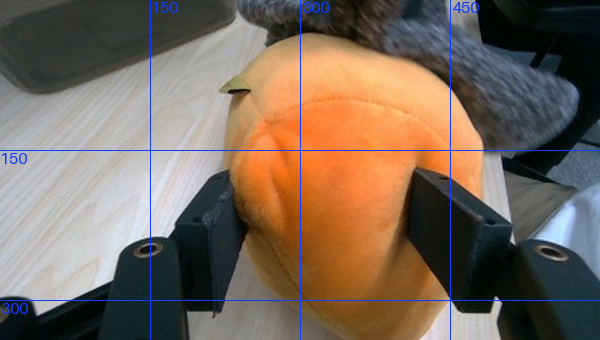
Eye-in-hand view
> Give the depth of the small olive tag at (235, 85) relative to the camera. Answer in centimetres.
~11.1 cm
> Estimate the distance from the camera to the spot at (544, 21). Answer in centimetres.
~25.6 cm
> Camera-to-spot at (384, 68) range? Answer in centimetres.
~11.2 cm
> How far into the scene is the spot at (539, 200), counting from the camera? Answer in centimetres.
~31.7 cm
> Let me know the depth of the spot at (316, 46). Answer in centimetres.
~12.0 cm
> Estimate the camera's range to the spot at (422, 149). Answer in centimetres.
~9.3 cm
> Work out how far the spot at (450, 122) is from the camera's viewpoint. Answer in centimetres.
~10.3 cm
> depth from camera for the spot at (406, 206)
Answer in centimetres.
~9.2 cm
